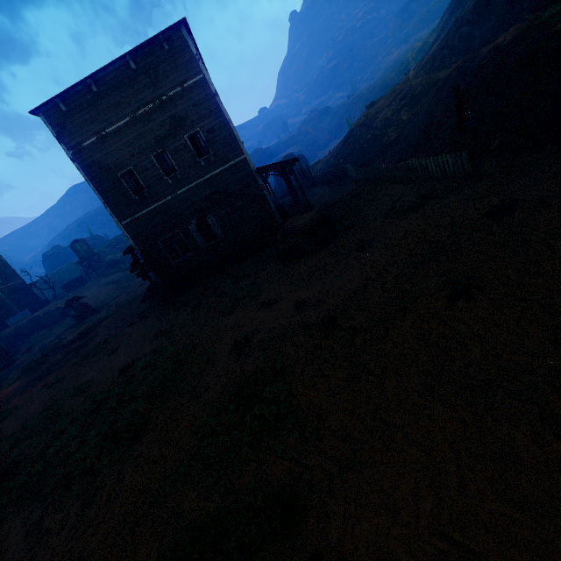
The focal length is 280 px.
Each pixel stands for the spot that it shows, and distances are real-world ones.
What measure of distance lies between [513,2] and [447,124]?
34.7 feet

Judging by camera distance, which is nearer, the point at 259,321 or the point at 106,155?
the point at 259,321

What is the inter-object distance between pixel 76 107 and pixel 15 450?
14521mm

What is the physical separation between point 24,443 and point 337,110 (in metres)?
89.9

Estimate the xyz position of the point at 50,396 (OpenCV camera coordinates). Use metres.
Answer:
(-10.02, 5.06, 12.21)

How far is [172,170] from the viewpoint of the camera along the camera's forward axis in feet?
72.0

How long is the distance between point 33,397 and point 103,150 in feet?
40.7

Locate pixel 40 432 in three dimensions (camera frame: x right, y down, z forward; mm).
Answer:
(-8073, 5121, 9445)

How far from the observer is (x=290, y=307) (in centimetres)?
838

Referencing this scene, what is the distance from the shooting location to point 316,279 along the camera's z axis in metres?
9.27

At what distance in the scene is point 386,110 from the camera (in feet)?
87.1

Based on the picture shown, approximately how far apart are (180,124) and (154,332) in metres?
10.3

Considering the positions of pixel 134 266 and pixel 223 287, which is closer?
pixel 223 287

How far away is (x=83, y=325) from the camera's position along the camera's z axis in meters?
24.0

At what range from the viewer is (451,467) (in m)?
3.13

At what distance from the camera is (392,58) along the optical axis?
7775cm

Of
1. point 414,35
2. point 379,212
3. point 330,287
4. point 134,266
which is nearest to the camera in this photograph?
point 330,287

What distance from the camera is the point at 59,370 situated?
1534 cm

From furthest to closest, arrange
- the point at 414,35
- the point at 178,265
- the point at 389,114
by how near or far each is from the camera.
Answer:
the point at 414,35 > the point at 389,114 > the point at 178,265

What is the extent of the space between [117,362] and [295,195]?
1374 cm

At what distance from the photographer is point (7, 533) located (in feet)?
19.3

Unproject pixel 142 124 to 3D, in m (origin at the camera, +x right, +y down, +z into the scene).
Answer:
(-6.87, -7.74, 13.95)

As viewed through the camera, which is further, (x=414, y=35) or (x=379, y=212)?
(x=414, y=35)
